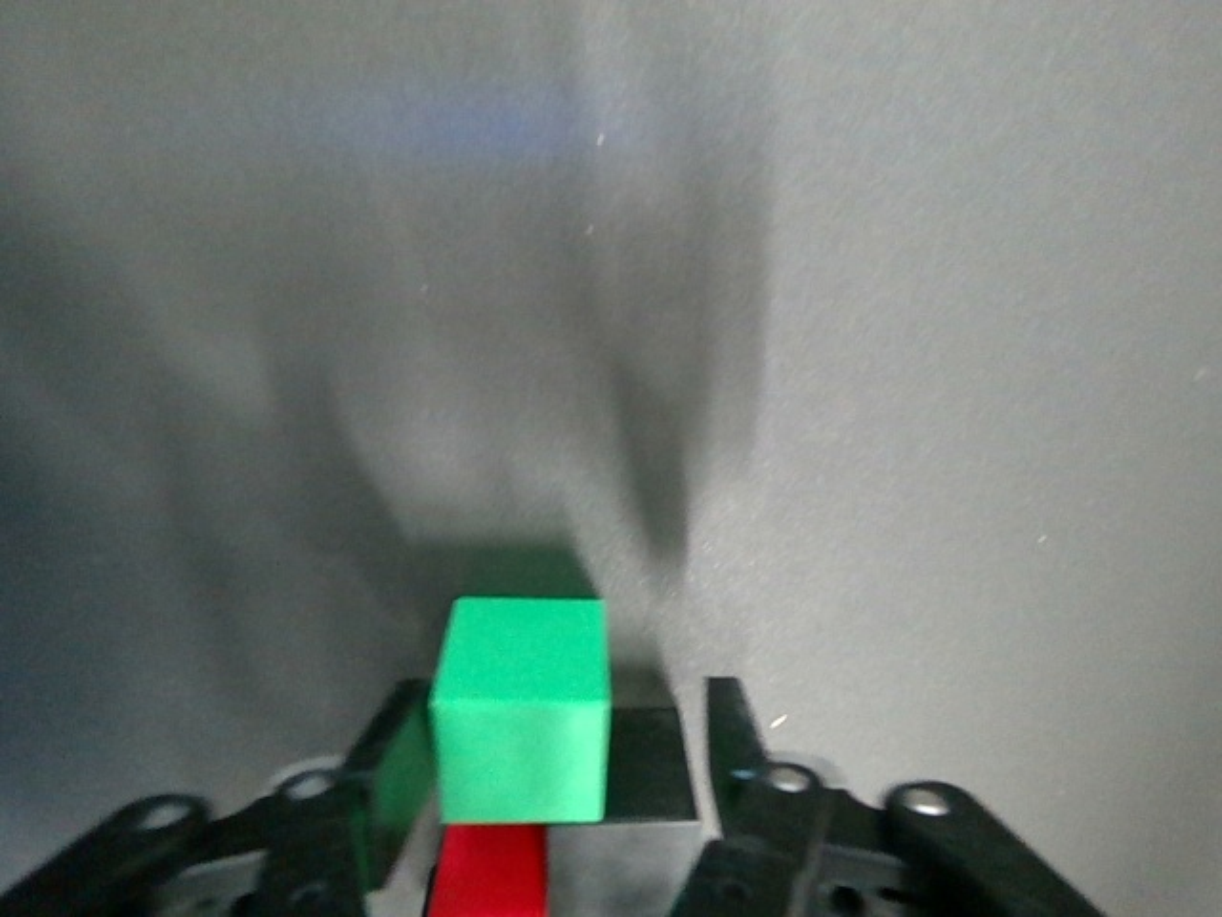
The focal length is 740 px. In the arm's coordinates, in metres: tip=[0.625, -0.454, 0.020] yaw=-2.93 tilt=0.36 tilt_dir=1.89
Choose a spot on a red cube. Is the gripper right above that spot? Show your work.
Red cube: pixel (493, 874)
Spot straight below the gripper: (570, 746)
Gap right in the picture ≈ -0.016 m
Gap up in the picture ≈ -0.006 m
Picture right, in the arm's axes = (cos(yaw), sin(yaw)) = (cos(-2.93), sin(-2.93)) = (-0.978, -0.210)
Picture up, in the arm's axes = (-sin(yaw), cos(yaw)) = (0.210, -0.978)
Move = gap right × picture right + gap up × picture up = -0.016 × (-0.978, -0.210) + (-0.006) × (0.210, -0.978) = (0.014, 0.009) m
Goal = tip + move = (0.625, -0.454) + (0.014, 0.009) = (0.639, -0.445) m
Length of the move = √(0.014² + 0.009²) = 0.017 m
Lined up (within 0.02 m)? 0.017 < 0.02, so yes
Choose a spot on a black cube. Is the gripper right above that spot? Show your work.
Black cube: pixel (638, 765)
Spot straight below the gripper: (570, 746)
Gap right in the picture ≈ 0.015 m
Gap up in the picture ≈ 0.001 m
Picture right, in the arm's axes = (cos(yaw), sin(yaw)) = (cos(-2.93), sin(-2.93)) = (-0.978, -0.210)
Picture up, in the arm's axes = (-sin(yaw), cos(yaw)) = (0.210, -0.978)
Move = gap right × picture right + gap up × picture up = 0.015 × (-0.978, -0.210) + 0.001 × (0.210, -0.978) = (-0.014, -0.004) m
Goal = tip + move = (0.625, -0.454) + (-0.014, -0.004) = (0.611, -0.458) m
Length of the move = √((-0.014)² + (-0.004)²) = 0.015 m
Lined up (within 0.02 m)? 0.015 < 0.02, so yes
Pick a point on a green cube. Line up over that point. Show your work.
Green cube: pixel (522, 707)
Spot straight below the gripper: (570, 746)
Gap right in the picture ≈ -0.007 m
Gap up in the picture ≈ 0.032 m
Picture right, in the arm's axes = (cos(yaw), sin(yaw)) = (cos(-2.93), sin(-2.93)) = (-0.978, -0.210)
Picture up, in the arm's axes = (-sin(yaw), cos(yaw)) = (0.210, -0.978)
Move = gap right × picture right + gap up × picture up = -0.007 × (-0.978, -0.210) + 0.032 × (0.210, -0.978) = (0.014, -0.030) m
Goal = tip + move = (0.625, -0.454) + (0.014, -0.030) = (0.639, -0.484) m
Length of the move = √(0.014² + (-0.030)²) = 0.033 m
Already lined up (within 0.02 m)? 0.033 ≥ 0.02, so no
